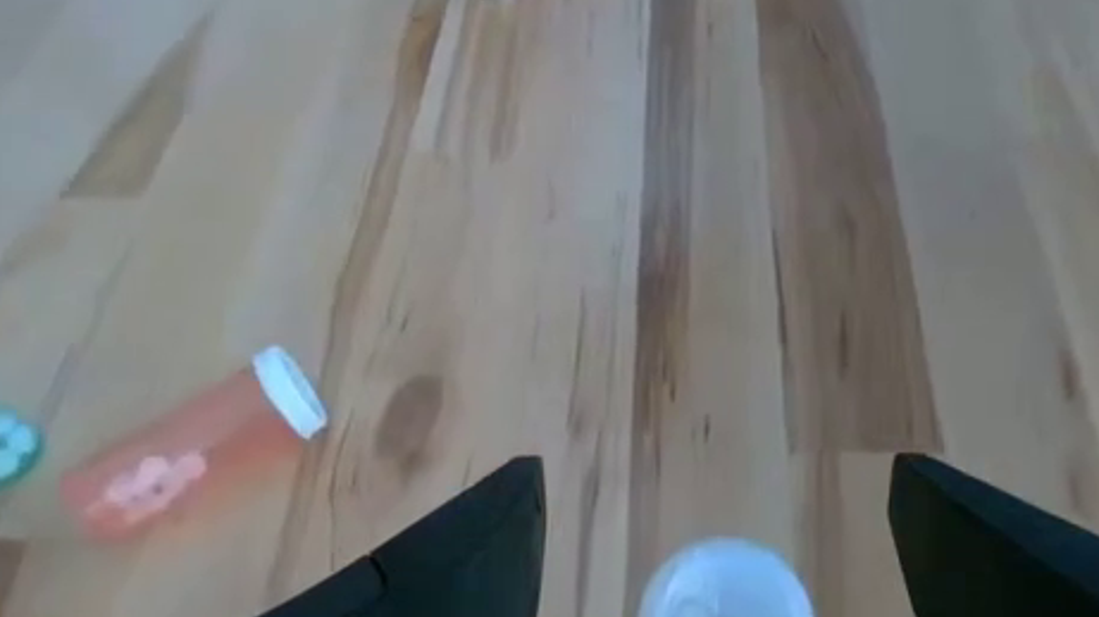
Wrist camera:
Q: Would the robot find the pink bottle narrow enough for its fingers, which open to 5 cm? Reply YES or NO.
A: YES
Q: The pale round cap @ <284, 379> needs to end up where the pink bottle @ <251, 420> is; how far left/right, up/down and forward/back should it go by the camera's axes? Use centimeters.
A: 1.0 left, then 1.1 down, then 0.2 forward
